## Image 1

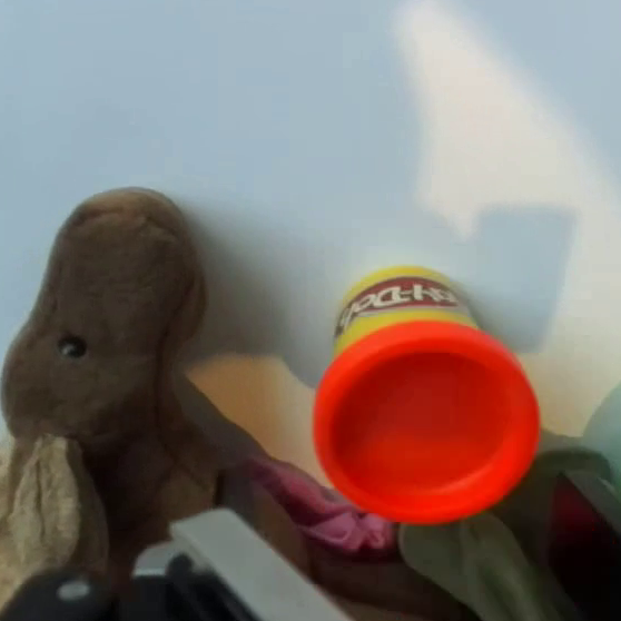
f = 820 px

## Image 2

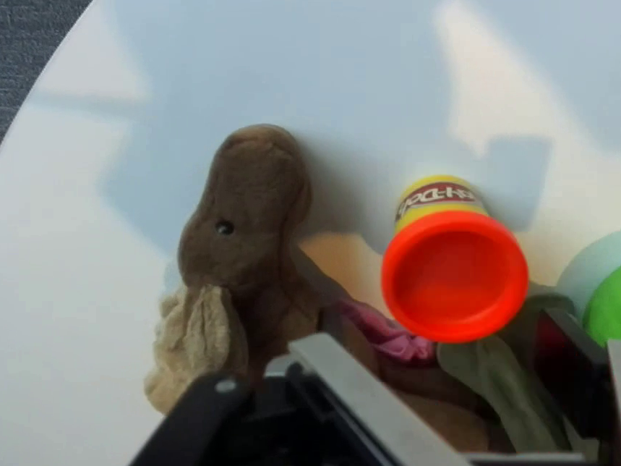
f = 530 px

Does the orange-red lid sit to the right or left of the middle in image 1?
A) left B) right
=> B
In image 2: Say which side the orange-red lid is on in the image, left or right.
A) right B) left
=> A
